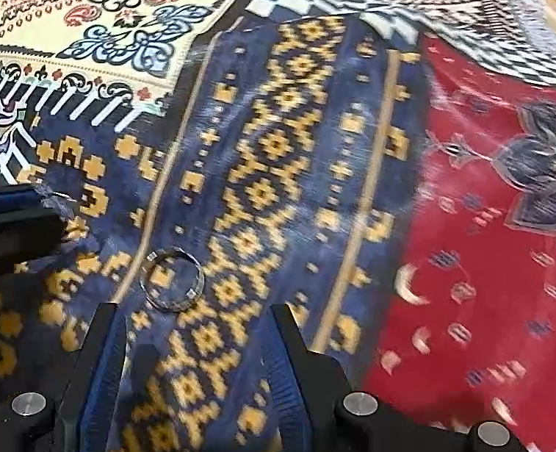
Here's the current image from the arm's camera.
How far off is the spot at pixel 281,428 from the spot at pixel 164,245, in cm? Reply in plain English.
The spot at pixel 281,428 lies at a distance from the spot at pixel 164,245 of about 8.4 centimeters.

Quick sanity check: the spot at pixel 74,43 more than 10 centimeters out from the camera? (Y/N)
Y

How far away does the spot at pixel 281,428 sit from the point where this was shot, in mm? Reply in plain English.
Relative to the camera, the spot at pixel 281,428 sits at a depth of 94 millimeters.

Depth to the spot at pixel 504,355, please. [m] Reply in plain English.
In this image, the depth of the spot at pixel 504,355 is roughly 0.106 meters.

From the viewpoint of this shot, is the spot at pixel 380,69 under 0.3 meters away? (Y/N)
Y

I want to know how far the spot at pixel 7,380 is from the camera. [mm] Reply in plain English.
From where the picture was taken, the spot at pixel 7,380 is about 123 millimeters away.

